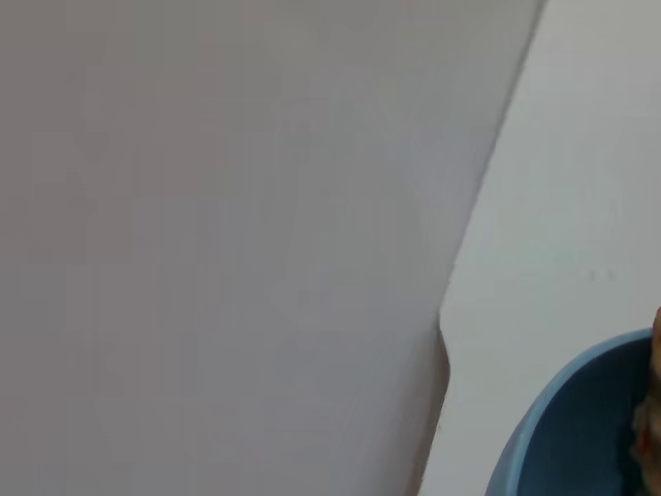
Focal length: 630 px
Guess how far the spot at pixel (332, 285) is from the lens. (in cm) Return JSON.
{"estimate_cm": 36.6}
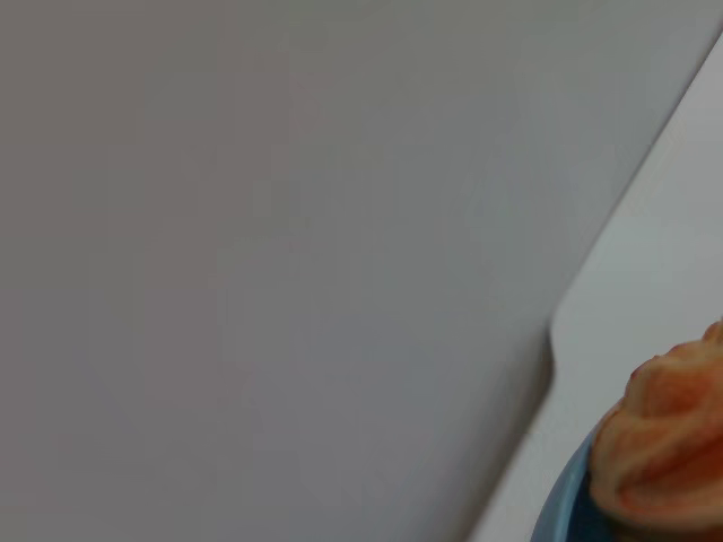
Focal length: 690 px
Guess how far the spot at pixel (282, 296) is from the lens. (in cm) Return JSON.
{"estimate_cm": 27.5}
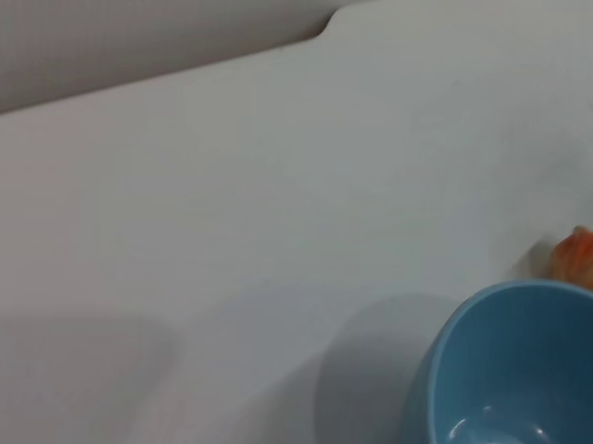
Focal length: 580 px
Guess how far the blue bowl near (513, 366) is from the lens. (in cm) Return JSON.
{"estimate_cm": 25.8}
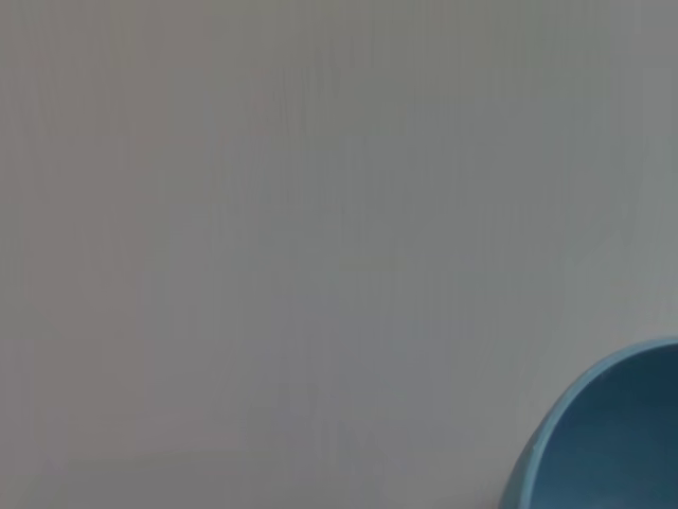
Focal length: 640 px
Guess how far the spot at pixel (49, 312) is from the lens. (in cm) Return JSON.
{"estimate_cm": 23.5}
